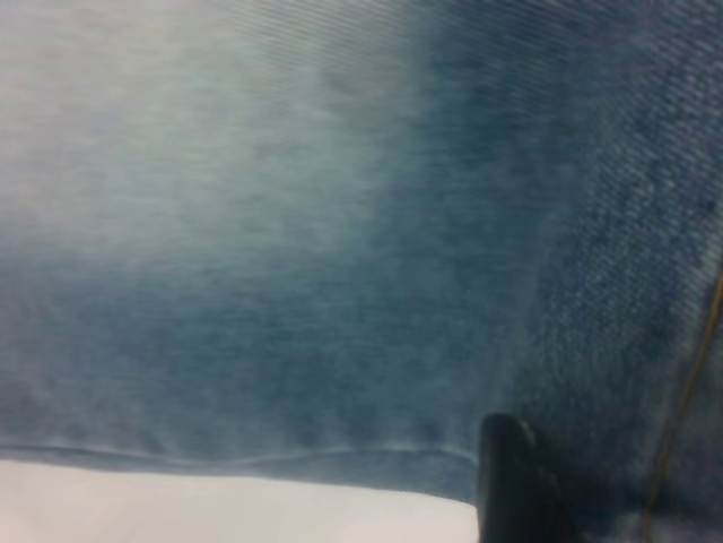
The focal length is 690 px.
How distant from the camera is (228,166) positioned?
0.15 meters

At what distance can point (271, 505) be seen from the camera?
0.19 meters

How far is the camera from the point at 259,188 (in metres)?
0.15

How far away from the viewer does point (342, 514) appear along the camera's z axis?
0.592 feet

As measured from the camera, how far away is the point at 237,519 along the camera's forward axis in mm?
203
